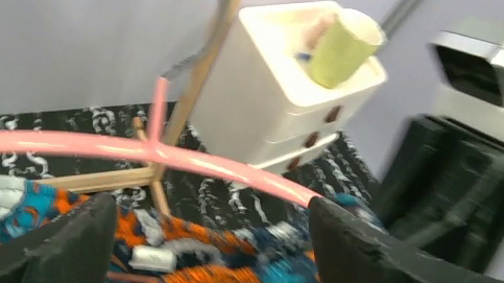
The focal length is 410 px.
Q: Give an estimate of the overall length of the green cup at (354, 37). (in centimetres) Leave out the unit.
A: 13.4
Q: How wide should I open the fingers to get around the green cup at (354, 37), in centimetres? Leave out the unit.
A: 7.7
Q: Compute the depth of the green cup at (354, 37) in camera coordinates. (in centimetres) Leave out the unit.
A: 60.7
